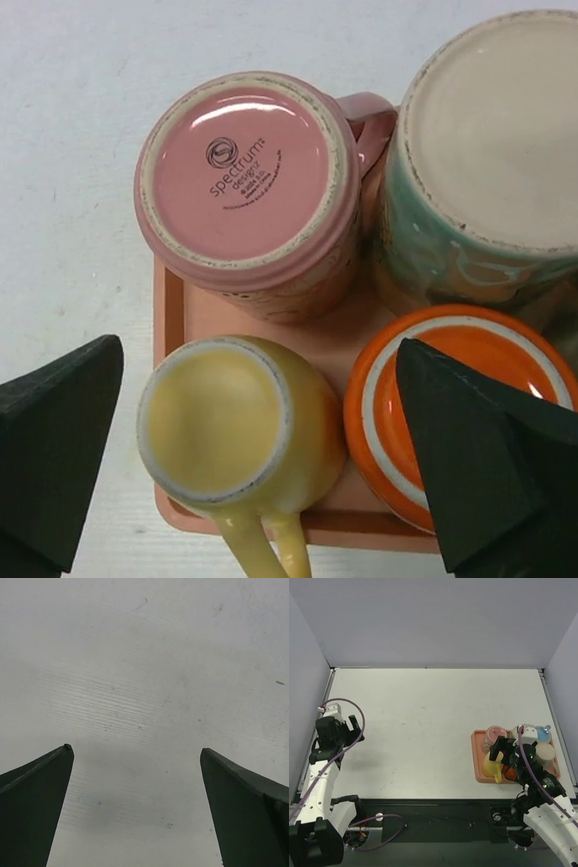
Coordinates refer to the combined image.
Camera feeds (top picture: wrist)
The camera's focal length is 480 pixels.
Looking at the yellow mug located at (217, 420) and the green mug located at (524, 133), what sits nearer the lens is the green mug.
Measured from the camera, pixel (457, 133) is 13.2 cm away.
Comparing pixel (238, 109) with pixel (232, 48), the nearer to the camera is pixel (238, 109).
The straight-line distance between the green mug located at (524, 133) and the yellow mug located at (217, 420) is 12.5 cm.
